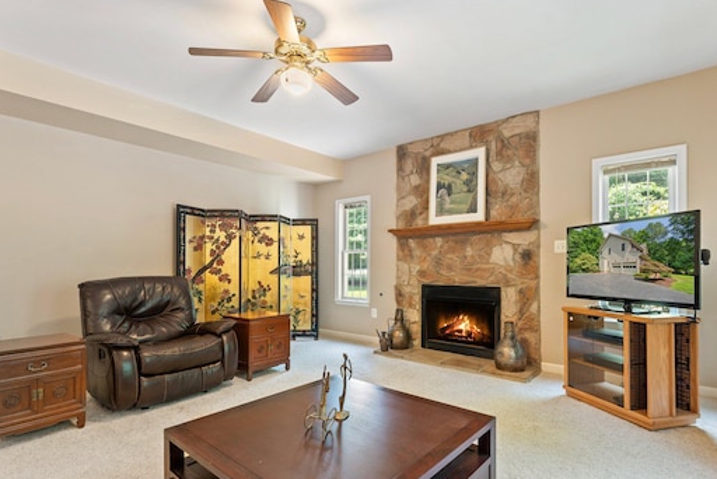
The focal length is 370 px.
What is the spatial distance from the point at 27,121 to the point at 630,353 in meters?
5.39

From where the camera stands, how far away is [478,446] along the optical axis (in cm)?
162

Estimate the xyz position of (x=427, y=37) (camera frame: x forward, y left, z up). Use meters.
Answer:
(2.70, -0.49, 1.42)

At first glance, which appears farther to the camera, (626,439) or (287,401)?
(626,439)

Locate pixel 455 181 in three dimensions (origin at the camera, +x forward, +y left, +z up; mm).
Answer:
(4547, -1199, 697)

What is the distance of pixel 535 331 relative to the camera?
389 centimetres

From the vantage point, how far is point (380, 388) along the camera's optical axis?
6.80 feet

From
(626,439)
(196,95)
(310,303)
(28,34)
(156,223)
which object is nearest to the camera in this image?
(626,439)

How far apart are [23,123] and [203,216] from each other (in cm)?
176

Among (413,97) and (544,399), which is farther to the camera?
(413,97)

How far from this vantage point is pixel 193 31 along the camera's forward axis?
267 centimetres

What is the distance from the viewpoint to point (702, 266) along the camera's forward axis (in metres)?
3.02

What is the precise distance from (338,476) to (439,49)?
284 cm

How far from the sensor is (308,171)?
524 cm

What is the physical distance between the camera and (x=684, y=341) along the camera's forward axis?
2596mm

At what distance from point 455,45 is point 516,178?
184cm

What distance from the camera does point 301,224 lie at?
5484 mm

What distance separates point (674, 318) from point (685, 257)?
0.44 metres

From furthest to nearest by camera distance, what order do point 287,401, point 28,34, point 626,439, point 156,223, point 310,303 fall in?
1. point 310,303
2. point 156,223
3. point 28,34
4. point 626,439
5. point 287,401

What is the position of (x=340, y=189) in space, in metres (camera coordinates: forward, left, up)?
(5.81, 0.26, 0.75)

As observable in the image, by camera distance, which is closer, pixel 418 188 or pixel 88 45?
pixel 88 45

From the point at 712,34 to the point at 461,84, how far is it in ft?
5.72

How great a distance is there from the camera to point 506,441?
2.26m
